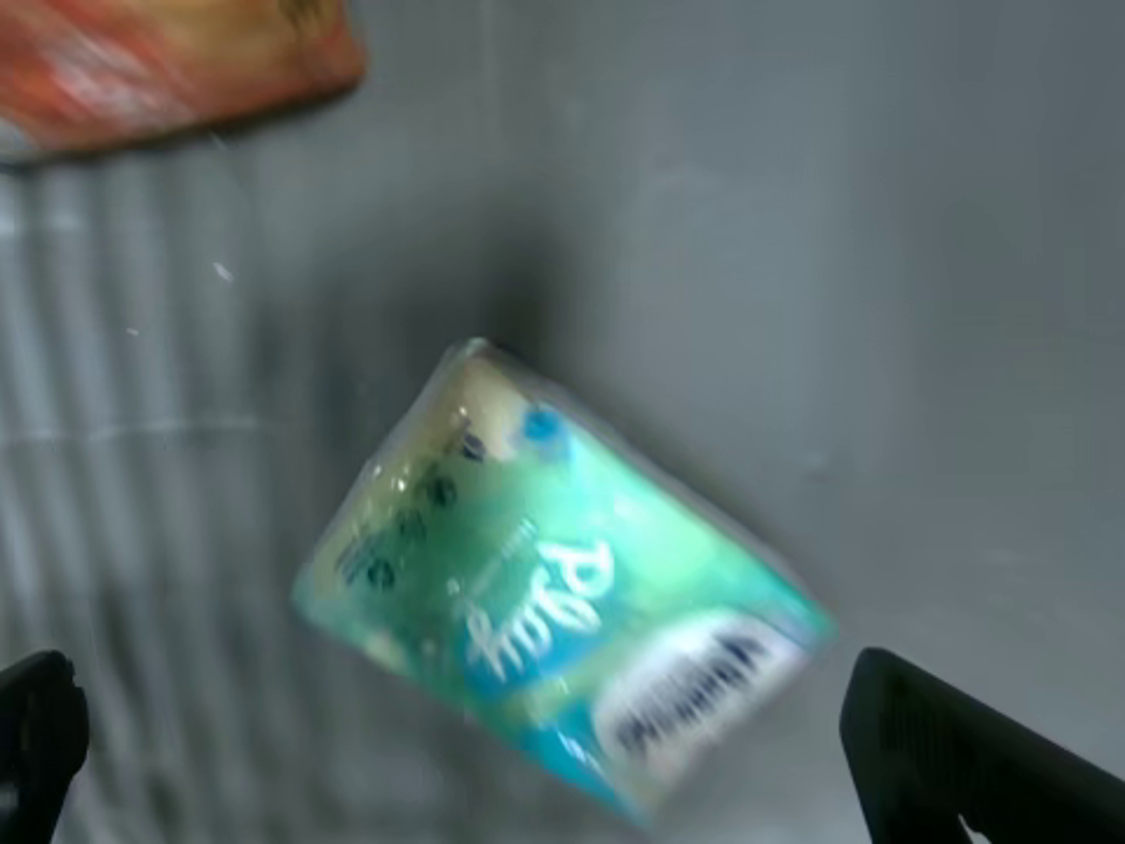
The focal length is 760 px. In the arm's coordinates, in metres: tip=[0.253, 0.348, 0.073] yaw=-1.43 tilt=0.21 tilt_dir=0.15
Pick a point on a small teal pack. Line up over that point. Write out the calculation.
Small teal pack: at (528, 573)
Where the gripper would land: (461, 533)
Offset right in the picture: about 0.011 m
Offset up in the picture: about 0.001 m
Picture right, in the arm's axes = (cos(yaw), sin(yaw)) = (cos(-1.43), sin(-1.43)) = (0.140, -0.990)
Picture up, in the arm's axes = (-sin(yaw), cos(yaw)) = (0.990, 0.140)
Move = offset right * picture right + offset up * picture up = 0.011 * (0.140, -0.990) + 0.001 * (0.990, 0.140) = (0.003, -0.011) m
Target = tip + move = (0.253, 0.348) + (0.003, -0.011) = (0.256, 0.337) m
Distance to move = sqrt(0.003^2 + (-0.011)^2) = 0.011 m
Lined up before the move (within 0.02 m)? 0.011 < 0.02, so yes
